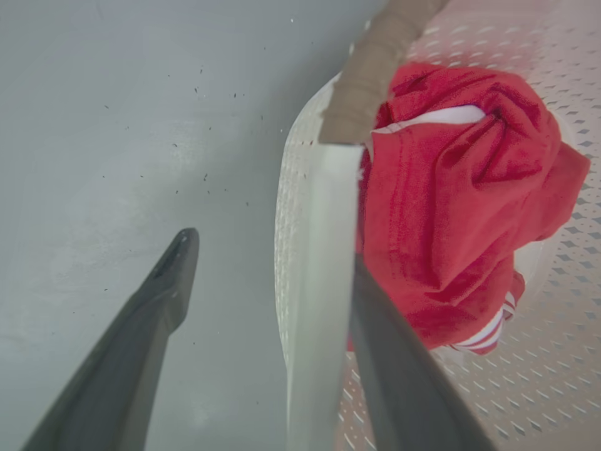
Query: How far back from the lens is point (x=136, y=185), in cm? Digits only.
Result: 20.6
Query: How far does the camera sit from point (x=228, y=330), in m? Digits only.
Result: 0.244
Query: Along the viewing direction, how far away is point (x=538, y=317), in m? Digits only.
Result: 0.303
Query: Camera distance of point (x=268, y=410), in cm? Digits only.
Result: 27.9
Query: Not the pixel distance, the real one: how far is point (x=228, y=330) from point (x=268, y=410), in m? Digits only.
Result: 0.095
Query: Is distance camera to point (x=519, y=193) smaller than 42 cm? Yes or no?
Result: Yes.
